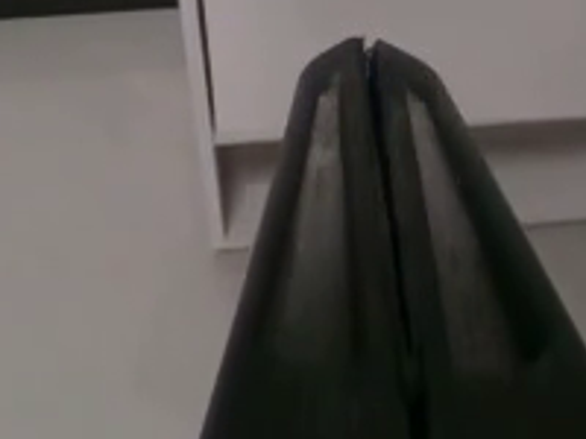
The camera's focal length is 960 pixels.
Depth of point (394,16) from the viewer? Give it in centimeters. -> Around 42.0 centimeters
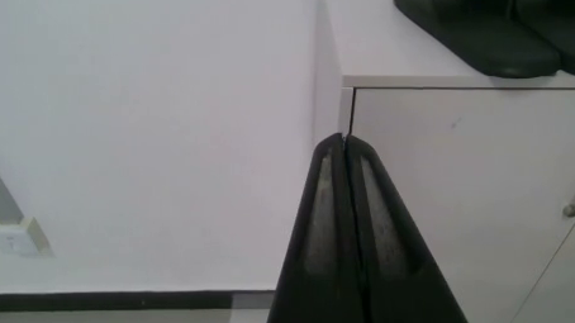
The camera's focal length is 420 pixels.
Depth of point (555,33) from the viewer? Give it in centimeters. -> Around 26.8 centimeters
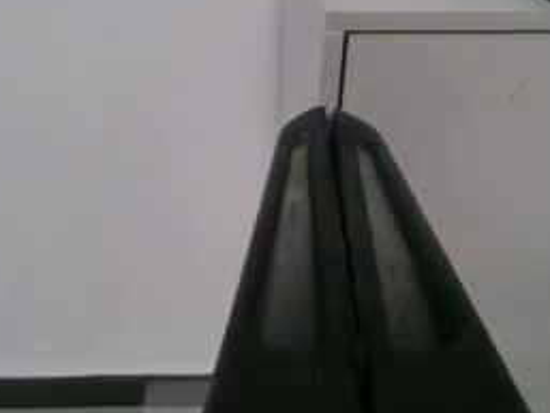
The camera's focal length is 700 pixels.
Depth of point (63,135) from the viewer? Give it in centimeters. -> Around 55.9 centimeters
